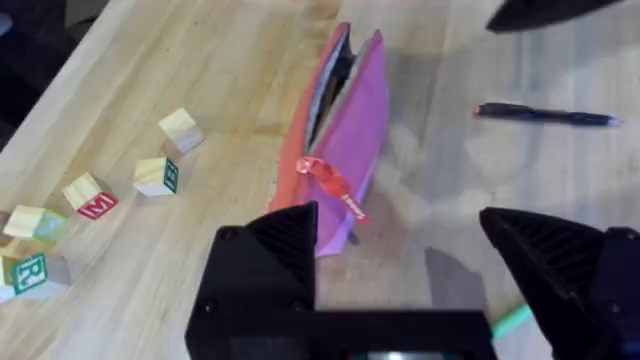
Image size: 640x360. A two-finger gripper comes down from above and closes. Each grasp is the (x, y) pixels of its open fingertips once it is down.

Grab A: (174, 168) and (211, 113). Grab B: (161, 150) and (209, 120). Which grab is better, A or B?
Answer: B

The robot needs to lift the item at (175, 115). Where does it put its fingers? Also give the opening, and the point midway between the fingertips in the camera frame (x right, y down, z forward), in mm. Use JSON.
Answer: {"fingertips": [[165, 149], [205, 122]], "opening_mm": 52, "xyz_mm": [-142, -52, 395]}

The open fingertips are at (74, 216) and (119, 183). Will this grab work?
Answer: Yes

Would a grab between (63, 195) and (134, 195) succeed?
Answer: Yes

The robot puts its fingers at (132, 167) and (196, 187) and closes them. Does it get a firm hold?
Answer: Yes

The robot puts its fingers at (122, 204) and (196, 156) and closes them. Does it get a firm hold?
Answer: Yes

